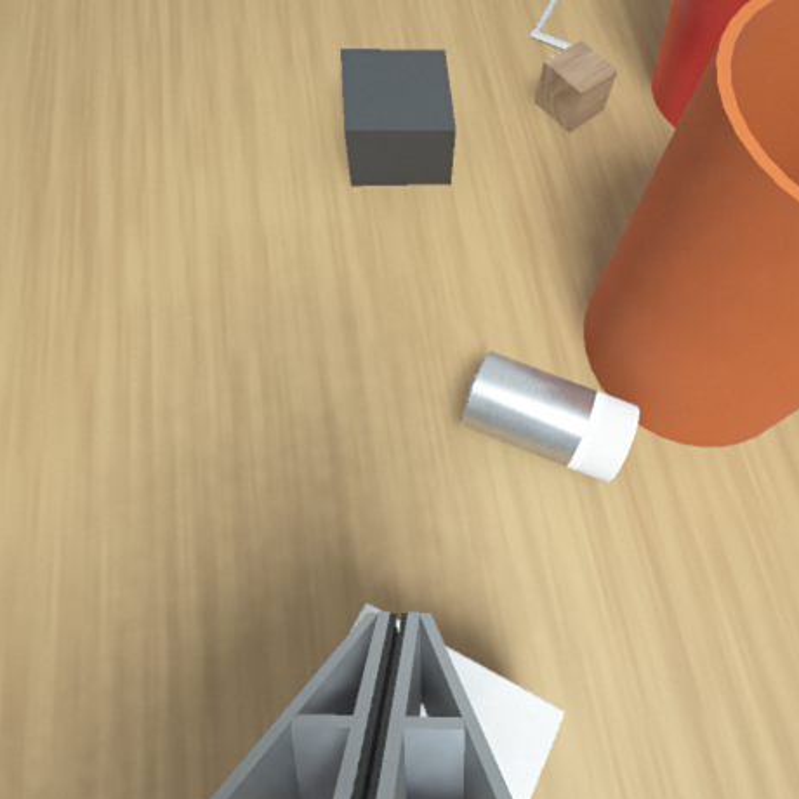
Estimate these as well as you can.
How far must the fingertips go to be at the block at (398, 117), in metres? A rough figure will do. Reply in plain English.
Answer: The block at (398, 117) sits 0.19 m from the gripper's fingertips.
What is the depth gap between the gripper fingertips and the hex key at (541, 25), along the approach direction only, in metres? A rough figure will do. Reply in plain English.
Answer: Measured along the approach axis, the fingertips are short of the hex key at (541, 25) by 0.26 m.
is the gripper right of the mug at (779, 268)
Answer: no
